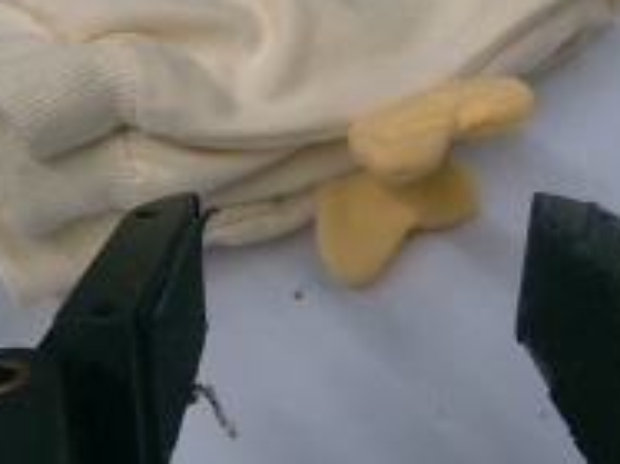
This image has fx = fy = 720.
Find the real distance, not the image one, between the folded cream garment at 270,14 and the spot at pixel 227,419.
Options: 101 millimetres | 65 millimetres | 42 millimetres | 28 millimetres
101 millimetres
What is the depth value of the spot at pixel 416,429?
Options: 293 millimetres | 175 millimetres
175 millimetres
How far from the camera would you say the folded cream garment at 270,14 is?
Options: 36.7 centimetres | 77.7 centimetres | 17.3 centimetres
17.3 centimetres
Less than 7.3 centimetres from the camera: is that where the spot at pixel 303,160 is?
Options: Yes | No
No
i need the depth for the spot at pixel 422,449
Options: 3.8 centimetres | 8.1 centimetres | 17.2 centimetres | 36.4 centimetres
17.2 centimetres
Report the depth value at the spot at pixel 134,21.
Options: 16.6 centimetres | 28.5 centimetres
16.6 centimetres
